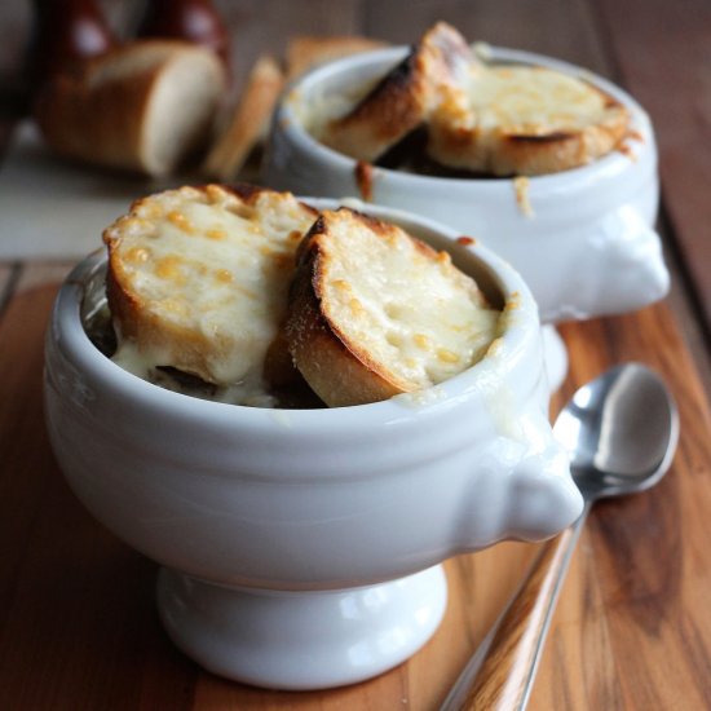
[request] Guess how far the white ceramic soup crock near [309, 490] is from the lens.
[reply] 41.2 centimeters
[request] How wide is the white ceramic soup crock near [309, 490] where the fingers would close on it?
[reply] 11.7 centimeters
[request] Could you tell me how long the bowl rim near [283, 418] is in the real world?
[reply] 11.6 centimeters
